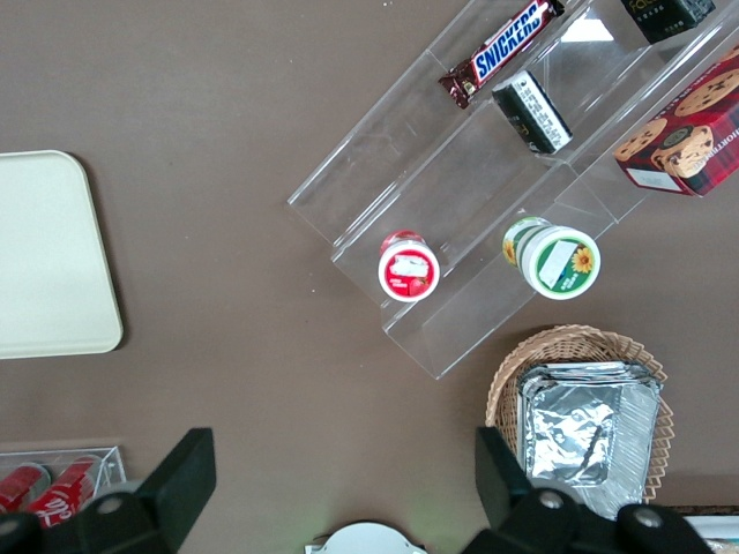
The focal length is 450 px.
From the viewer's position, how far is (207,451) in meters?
0.13

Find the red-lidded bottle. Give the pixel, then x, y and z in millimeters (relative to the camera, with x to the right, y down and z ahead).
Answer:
[408,266], at (30, -10, 399)

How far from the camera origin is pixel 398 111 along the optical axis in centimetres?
52.6

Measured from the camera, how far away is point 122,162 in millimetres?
544

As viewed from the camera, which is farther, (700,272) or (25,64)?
(700,272)

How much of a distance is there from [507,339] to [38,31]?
0.68 metres

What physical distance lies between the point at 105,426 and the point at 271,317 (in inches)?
12.10

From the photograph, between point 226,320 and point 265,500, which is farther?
point 265,500

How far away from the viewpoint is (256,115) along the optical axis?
1.733 feet

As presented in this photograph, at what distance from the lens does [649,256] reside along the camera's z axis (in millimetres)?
569

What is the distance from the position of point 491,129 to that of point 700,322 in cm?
40.8

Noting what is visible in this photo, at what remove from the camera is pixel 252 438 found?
0.65m

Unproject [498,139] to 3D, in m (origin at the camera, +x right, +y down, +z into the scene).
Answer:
(0.126, -0.142, 0.455)

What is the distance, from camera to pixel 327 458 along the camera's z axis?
25.82 inches

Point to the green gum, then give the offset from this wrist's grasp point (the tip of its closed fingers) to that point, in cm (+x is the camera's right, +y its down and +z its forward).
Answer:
(552, 257), offset (14.3, -6.8, 17.7)

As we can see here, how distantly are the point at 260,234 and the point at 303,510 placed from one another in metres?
0.43

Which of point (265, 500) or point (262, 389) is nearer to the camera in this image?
point (262, 389)

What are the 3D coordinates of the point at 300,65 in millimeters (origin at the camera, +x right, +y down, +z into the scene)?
(-86, -247, 513)

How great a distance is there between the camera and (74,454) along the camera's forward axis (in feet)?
2.13
